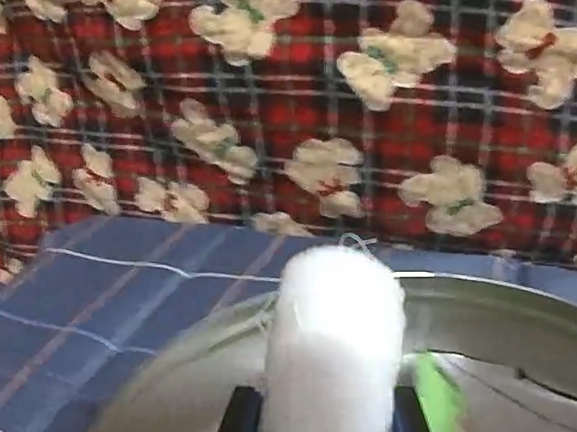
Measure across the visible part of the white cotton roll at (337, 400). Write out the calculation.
Actual size ≈ 2.9 cm
Edges: (264, 393), (392, 406)
Size in the image = √((392 - 264)² + (406 - 393)²) = 129 px
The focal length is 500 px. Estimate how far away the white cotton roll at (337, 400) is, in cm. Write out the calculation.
Depth = focal length · actual size / size in the image = 500 · 2.9 / 129 = 11.2 cm
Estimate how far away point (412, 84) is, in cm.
31.5
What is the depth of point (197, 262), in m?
0.376
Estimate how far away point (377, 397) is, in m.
0.107
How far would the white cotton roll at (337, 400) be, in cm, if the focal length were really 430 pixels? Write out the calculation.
Depth = focal length · actual size / size in the image = 430 · 2.9 / 129 = 9.7 cm
